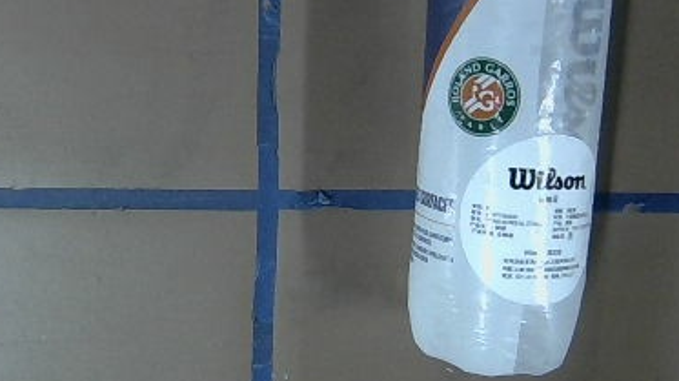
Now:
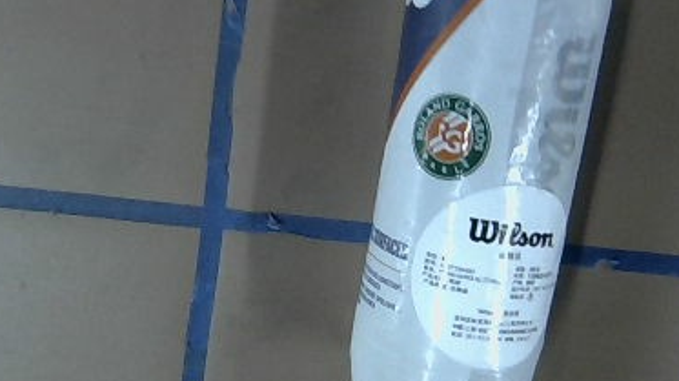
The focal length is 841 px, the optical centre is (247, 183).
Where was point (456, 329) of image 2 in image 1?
[505, 271]
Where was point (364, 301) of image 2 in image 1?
[417, 258]
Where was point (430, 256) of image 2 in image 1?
[475, 207]
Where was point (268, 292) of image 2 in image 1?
[324, 263]
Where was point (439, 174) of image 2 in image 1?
[476, 131]
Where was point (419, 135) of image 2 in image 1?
[455, 99]
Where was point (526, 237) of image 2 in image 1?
[561, 181]
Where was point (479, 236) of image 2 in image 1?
[519, 183]
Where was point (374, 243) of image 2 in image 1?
[421, 204]
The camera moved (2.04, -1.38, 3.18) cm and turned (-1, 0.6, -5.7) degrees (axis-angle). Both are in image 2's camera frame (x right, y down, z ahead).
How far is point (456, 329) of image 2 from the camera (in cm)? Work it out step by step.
Match in image 1: (505, 271)
Lens distortion: small
Without the rotation = (505, 271) rotated by (1, -0.6, 5.7) degrees = (486, 281)
Disparity in y = 281 - 329 = -48 px
Pixels from centre = 281 - 183 = 98 px
Depth = (focal length * move down - pixels from centre * move ahead) / disparity = (841 * (-1.38) - 98 * 3.18) / (-48) = (-1160.58 - 311.64) / (-48) = -1472.22 / (-48) = 30.7 cm
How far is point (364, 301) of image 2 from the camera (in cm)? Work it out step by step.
Match in image 1: (417, 258)
Lens distortion: small
Without the rotation = (417, 258) rotated by (1, -0.6, 5.7) degrees = (400, 259)
Disparity in y = 259 - 301 = -42 px
Pixels from centre = 259 - 183 = 76 px
Depth = (focal length * move down - pixels from centre * move ahead) / disparity = (841 * (-1.38) - 76 * 3.18) / (-42) = (-1160.58 - 241.68) / (-42) = -1402.26 / (-42) = 33.4 cm
